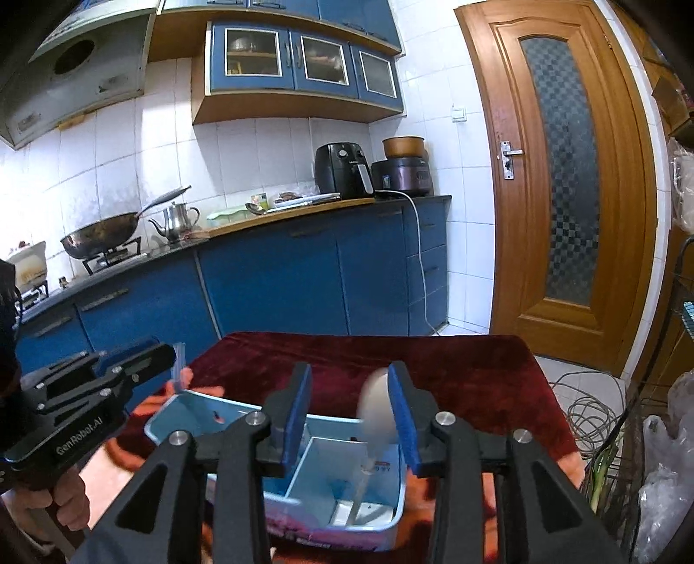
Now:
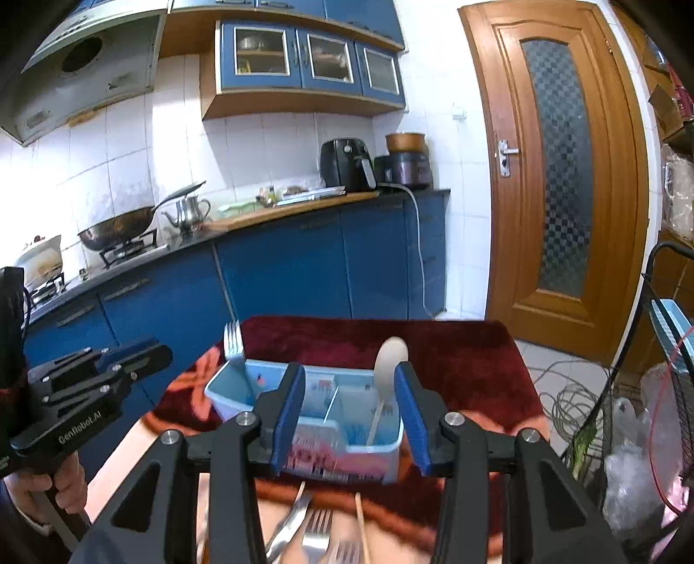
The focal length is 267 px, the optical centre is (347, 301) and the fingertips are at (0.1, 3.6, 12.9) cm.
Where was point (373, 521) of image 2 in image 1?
out of view
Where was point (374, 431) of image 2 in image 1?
[362, 492]
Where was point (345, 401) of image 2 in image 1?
[324, 453]
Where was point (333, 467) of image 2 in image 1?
[308, 538]
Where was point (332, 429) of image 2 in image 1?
[300, 507]
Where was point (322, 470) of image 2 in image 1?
[295, 537]
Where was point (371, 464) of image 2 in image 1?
[360, 539]
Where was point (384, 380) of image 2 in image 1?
[376, 423]
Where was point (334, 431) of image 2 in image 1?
[302, 509]
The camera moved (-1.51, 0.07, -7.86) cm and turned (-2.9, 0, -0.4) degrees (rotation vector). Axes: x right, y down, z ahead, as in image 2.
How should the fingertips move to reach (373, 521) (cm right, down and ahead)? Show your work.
Match in image 1: out of view, so can't triangulate
Depth: about 18.5 cm
Right of the camera: about 2.4 cm
Down from the camera: about 20.6 cm
Offset = (right, down, depth) - fingertips = (2.4, 20.6, 18.5) - (0.1, 3.6, 12.9) = (2.3, 17.0, 5.6) cm
Between the fingers? no
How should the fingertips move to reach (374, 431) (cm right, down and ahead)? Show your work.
Match in image 1: (362, 492)
Lens distortion: too large to triangulate
Depth: about 24.4 cm
Right of the camera: about 2.7 cm
Down from the camera: about 13.1 cm
Offset = (right, down, depth) - fingertips = (2.7, 13.1, 24.4) - (0.1, 3.6, 12.9) = (2.6, 9.5, 11.5) cm
Between the fingers? no
